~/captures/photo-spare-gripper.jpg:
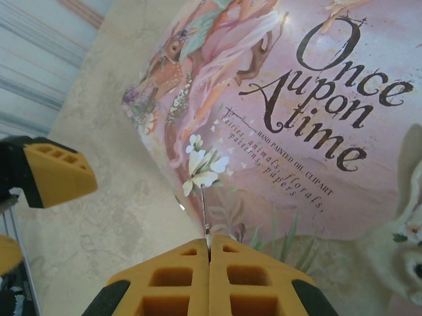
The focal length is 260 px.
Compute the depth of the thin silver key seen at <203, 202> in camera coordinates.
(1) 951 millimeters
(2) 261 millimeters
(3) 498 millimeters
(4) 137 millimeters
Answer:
(4) 137 millimeters
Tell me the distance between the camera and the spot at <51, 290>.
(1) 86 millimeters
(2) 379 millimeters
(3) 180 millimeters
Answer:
(2) 379 millimeters
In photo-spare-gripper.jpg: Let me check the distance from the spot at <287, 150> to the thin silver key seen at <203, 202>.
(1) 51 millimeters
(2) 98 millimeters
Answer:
(1) 51 millimeters
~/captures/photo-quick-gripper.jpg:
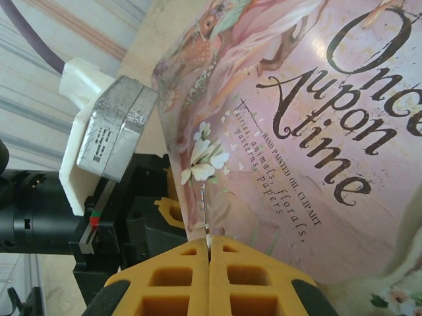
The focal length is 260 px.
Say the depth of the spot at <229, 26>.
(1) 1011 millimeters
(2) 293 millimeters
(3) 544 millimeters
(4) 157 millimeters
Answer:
(4) 157 millimeters
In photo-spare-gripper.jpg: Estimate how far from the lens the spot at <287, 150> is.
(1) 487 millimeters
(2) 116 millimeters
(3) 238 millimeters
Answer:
(2) 116 millimeters
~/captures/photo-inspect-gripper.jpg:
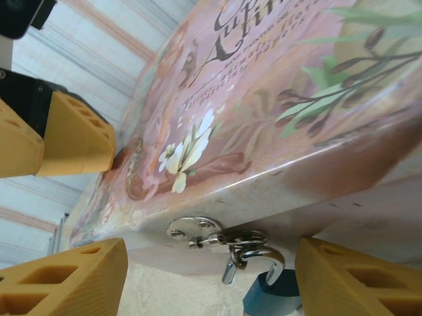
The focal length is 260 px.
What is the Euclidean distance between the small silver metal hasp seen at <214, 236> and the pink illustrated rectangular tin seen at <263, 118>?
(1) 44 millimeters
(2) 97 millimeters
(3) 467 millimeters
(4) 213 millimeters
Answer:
(1) 44 millimeters
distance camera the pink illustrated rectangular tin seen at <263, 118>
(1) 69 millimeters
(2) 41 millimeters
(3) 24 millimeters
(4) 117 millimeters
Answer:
(1) 69 millimeters
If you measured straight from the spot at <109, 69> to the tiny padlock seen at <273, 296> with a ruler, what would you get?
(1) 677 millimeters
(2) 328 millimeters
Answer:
(1) 677 millimeters
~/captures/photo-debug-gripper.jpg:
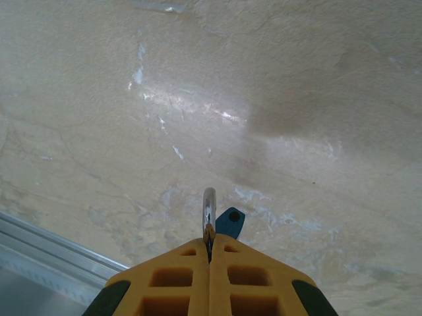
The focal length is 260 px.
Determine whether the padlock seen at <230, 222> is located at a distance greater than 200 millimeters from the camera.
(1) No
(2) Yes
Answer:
(1) No
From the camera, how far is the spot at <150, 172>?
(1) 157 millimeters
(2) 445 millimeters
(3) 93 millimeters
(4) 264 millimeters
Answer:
(1) 157 millimeters
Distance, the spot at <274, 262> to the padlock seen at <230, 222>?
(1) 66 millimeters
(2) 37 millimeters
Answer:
(2) 37 millimeters
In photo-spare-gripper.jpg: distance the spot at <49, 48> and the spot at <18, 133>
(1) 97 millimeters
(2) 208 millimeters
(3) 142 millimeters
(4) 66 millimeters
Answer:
(2) 208 millimeters
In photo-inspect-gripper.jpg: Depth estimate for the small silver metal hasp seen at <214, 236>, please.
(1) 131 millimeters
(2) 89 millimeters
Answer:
(2) 89 millimeters
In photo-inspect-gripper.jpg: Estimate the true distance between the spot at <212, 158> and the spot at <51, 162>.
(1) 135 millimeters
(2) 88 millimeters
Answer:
(1) 135 millimeters
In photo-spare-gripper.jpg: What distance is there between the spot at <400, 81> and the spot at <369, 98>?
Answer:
11 millimeters.
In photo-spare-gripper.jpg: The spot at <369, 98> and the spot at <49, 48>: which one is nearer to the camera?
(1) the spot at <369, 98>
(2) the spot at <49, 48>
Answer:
(1) the spot at <369, 98>
